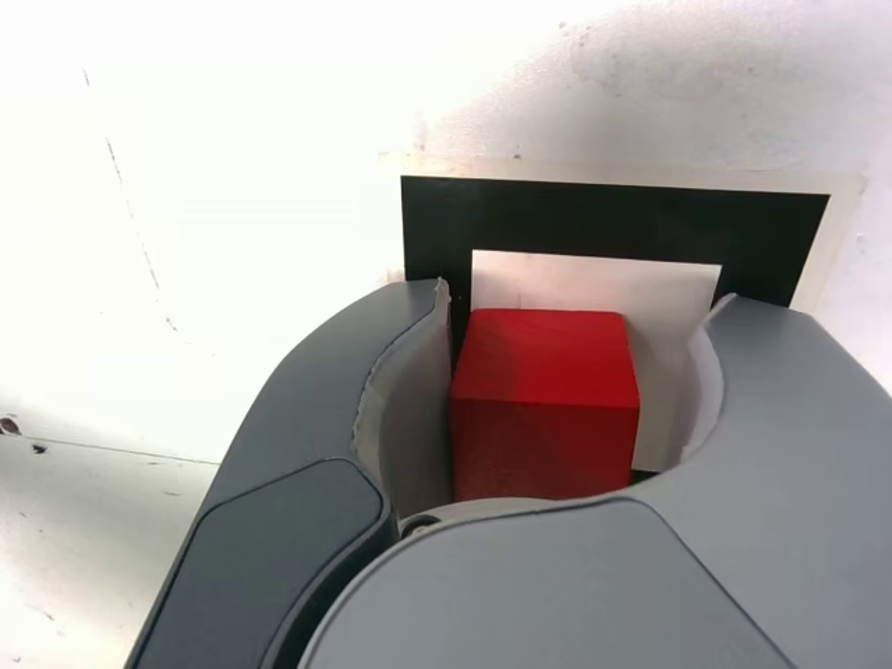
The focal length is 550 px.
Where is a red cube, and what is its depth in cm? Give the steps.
Pixel: (544, 403)
Opposite edges: (450, 405), (637, 402)
Size in the image = √((637 - 450)² + (405 - 402)²) = 187 px
Physical size ≈ 3.9 cm
Distance = focal length · physical size / size in the image = 550 · 3.9 / 187 = 11.5 cm
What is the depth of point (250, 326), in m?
0.166
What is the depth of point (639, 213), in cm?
12.9
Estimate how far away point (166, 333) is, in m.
0.174
